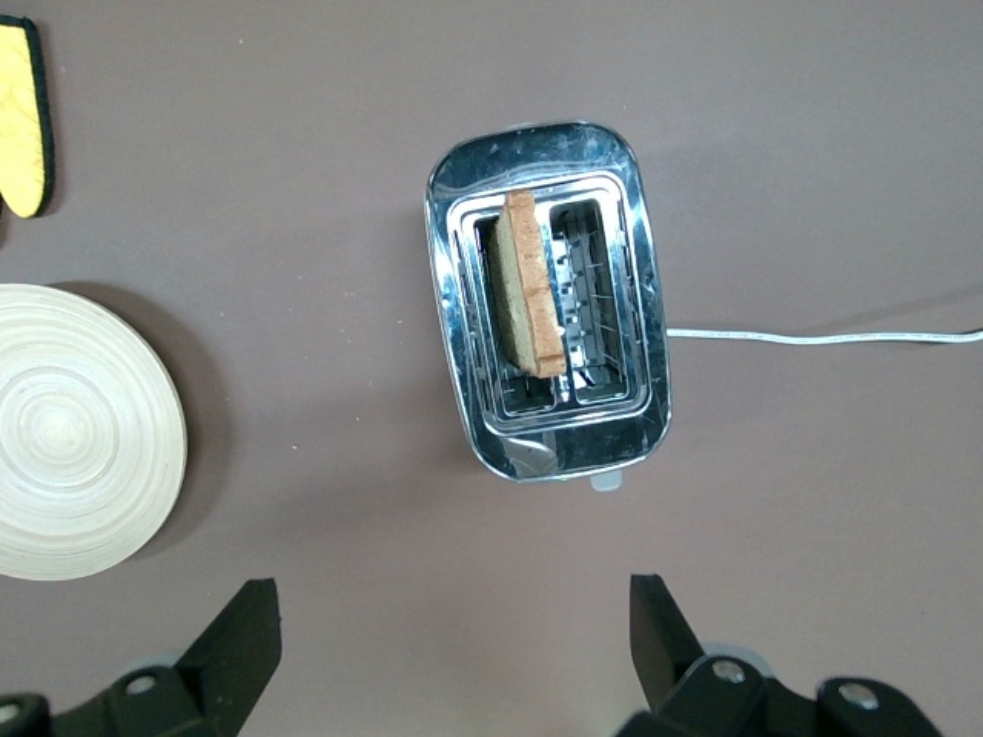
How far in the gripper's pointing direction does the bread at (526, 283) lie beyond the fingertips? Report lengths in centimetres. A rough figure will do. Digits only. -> 17
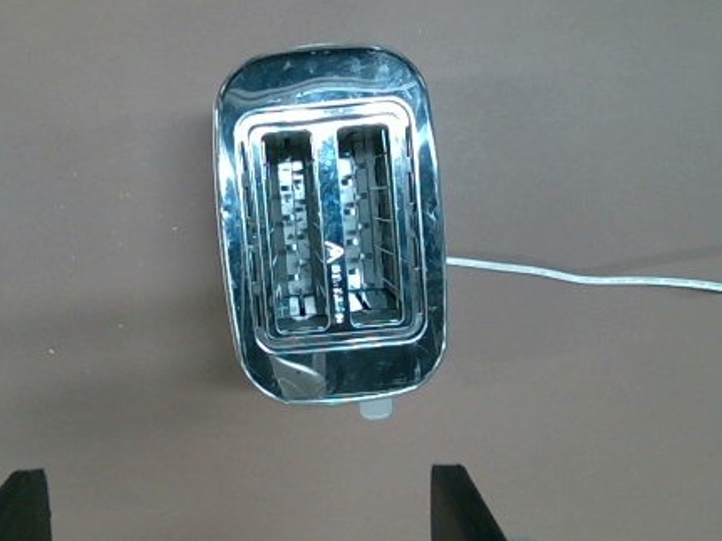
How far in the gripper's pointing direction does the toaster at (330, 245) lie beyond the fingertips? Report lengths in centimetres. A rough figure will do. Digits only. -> 29
